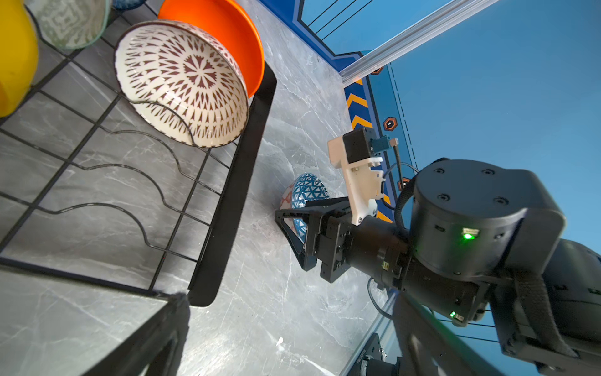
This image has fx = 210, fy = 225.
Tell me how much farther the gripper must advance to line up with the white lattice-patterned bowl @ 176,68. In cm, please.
Close to 18 cm.
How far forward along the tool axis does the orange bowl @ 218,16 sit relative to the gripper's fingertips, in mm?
Something like 210 mm.
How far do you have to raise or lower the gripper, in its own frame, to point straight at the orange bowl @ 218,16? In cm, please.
It's 14 cm up.
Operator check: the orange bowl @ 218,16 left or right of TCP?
Hmm, left.
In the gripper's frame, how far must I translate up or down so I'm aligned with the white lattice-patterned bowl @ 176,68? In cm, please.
Move the gripper 9 cm up.
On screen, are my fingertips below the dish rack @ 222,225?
Yes.
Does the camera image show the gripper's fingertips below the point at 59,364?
No.
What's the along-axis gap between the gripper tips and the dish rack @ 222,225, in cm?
12 cm ahead.
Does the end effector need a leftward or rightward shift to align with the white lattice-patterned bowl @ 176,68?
Left, judging by the image.
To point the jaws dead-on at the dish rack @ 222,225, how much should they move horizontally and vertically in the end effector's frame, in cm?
The gripper should go 7 cm to the left and 5 cm down.
